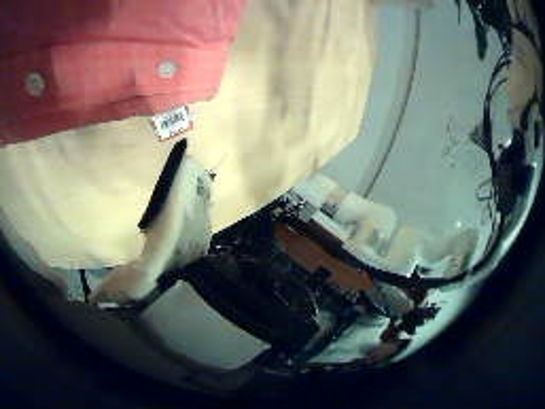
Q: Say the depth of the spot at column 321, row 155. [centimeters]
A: ~45.4 centimeters.
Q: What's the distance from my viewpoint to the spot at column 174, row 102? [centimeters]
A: ~8.4 centimeters.
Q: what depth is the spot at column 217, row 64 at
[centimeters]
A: ~8.4 centimeters.
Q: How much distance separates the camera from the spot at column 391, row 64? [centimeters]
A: ~57.2 centimeters.
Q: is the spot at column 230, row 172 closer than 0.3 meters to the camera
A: Yes.
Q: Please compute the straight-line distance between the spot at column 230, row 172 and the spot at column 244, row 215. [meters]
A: ~0.141 meters.
